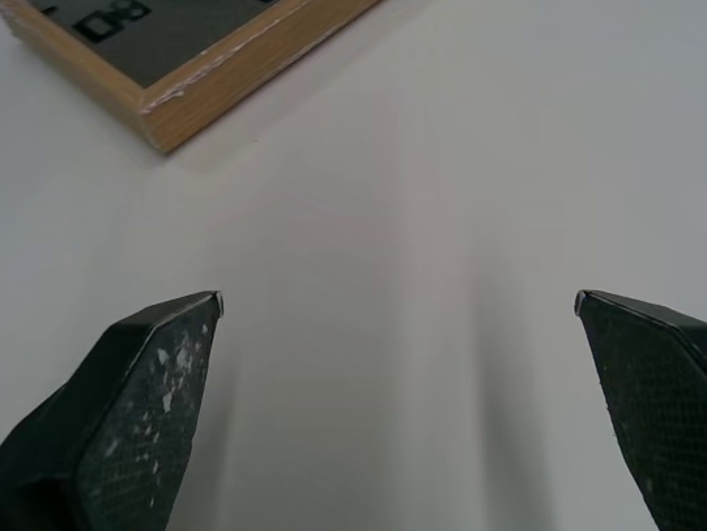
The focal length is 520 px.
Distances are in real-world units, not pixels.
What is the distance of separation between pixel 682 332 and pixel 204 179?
0.516 feet

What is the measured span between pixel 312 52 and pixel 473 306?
0.432ft

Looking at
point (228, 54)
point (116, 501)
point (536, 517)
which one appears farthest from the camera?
point (228, 54)

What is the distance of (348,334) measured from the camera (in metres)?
0.153

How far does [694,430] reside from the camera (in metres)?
0.066

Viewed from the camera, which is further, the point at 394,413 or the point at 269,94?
the point at 269,94

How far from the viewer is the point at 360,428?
0.140m

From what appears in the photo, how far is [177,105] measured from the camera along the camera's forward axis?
176 millimetres

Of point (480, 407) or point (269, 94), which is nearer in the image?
point (480, 407)

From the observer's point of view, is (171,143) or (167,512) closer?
(167,512)

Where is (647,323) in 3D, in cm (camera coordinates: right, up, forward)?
(4.5, -0.9, 7.8)

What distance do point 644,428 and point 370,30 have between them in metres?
0.196

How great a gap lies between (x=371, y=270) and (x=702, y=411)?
108mm

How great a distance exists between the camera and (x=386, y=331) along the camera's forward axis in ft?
0.504

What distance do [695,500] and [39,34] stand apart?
0.242 meters

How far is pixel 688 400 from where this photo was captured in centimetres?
6.8

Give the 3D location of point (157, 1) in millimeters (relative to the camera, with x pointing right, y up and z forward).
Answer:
(-77, 103, 199)

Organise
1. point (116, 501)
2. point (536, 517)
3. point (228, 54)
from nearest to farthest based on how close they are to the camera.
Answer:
1. point (116, 501)
2. point (536, 517)
3. point (228, 54)

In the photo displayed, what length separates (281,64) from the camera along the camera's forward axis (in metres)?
0.201

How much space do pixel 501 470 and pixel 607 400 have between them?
0.161ft

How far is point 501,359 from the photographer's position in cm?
14.7

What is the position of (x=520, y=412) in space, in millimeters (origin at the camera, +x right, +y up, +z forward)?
(45, -40, 139)

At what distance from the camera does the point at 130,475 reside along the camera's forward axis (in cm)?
6.5
